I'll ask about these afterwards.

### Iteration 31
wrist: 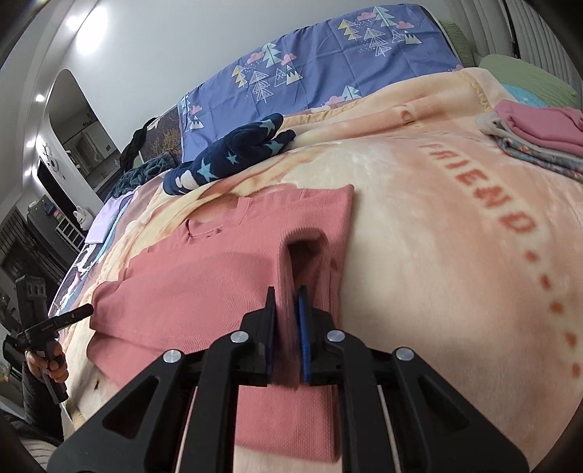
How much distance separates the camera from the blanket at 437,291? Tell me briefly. Close to 103 mm.
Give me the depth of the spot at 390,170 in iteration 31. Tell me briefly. I'd say 202 mm.
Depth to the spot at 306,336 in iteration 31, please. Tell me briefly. Roughly 74 mm.

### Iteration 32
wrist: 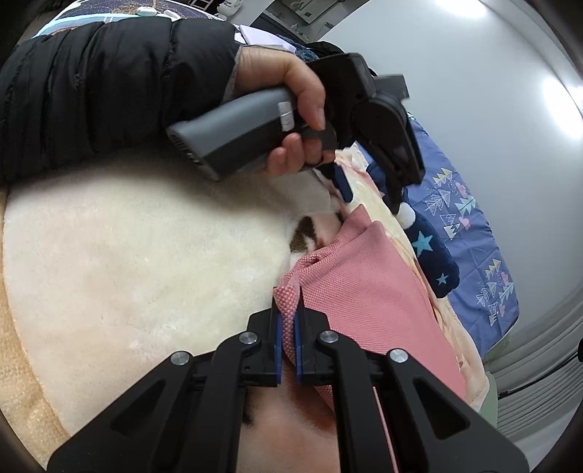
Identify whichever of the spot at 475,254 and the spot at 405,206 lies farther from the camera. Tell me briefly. The spot at 475,254, it's more distant.
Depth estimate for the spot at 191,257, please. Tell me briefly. It's about 106 mm away.
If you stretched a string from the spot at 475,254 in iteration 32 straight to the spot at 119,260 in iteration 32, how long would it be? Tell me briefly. roughly 1309 mm

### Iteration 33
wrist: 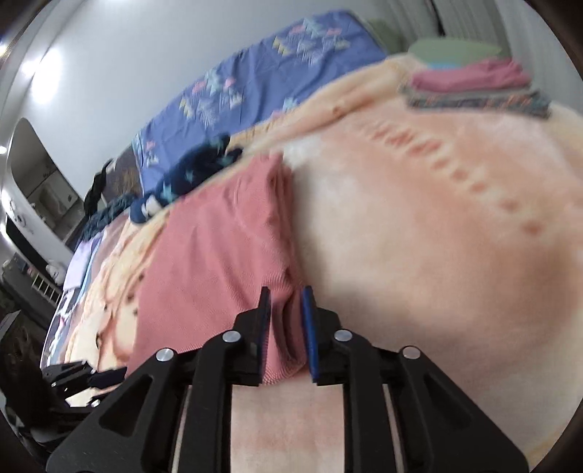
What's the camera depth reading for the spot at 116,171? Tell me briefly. About 1109 mm from the camera.
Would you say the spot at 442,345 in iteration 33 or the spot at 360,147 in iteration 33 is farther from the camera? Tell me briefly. I think the spot at 360,147 in iteration 33.
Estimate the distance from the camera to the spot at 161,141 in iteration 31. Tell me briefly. I'd estimate 1182 mm.
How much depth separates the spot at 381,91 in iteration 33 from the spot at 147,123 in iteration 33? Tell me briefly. My estimate is 564 mm.
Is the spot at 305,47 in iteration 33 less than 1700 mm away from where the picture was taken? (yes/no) yes
